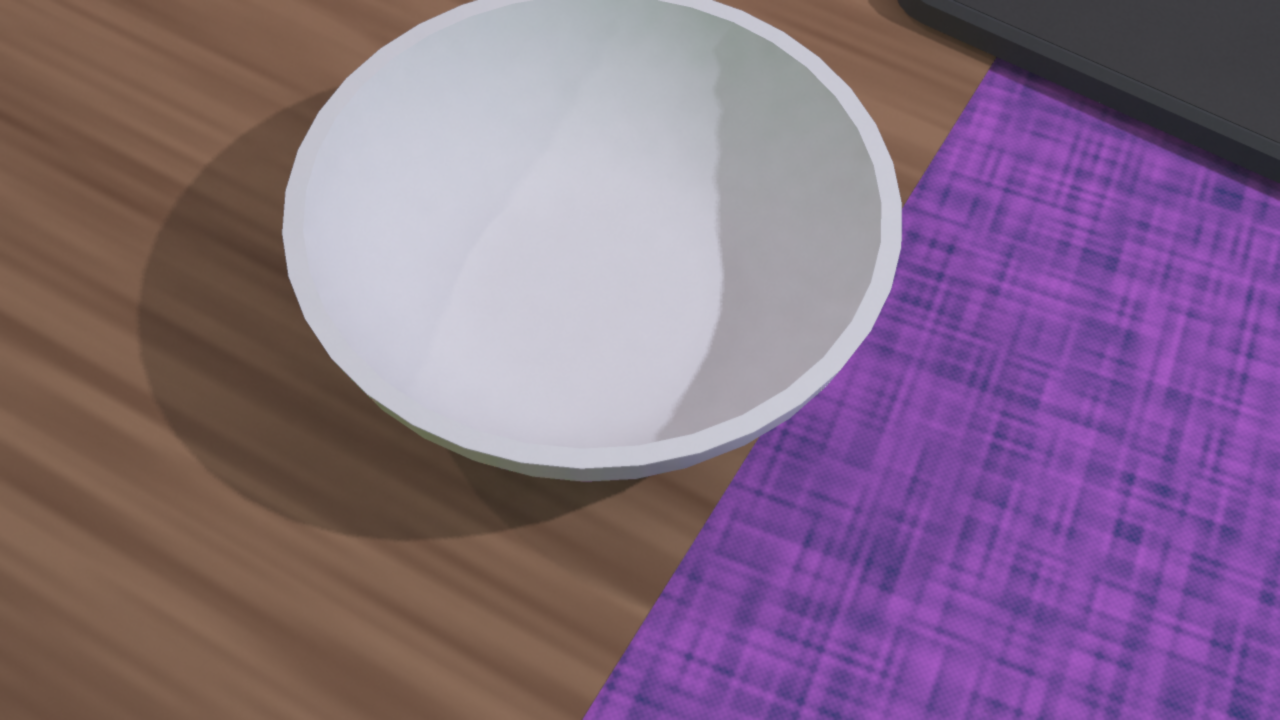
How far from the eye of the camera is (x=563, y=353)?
0.233 m

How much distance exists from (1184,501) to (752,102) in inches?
3.68

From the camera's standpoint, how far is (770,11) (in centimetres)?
28.1

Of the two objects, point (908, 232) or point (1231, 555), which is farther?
point (908, 232)

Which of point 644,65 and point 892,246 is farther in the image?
point 644,65

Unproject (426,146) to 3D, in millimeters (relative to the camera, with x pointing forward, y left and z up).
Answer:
(243, 35, 35)

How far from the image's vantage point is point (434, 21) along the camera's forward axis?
0.781 feet

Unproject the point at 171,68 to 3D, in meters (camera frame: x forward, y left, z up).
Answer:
(0.271, 0.087, 0.054)

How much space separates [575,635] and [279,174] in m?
0.101

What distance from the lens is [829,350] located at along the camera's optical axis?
20.4 centimetres

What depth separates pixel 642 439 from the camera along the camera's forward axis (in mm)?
220

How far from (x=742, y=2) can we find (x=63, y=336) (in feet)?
0.453

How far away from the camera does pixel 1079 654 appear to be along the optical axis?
0.212 meters

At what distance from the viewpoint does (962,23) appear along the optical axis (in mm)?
272

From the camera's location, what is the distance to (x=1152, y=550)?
221 millimetres

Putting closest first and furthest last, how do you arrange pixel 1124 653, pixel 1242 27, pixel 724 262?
pixel 1124 653 → pixel 724 262 → pixel 1242 27

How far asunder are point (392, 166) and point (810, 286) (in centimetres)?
7.1
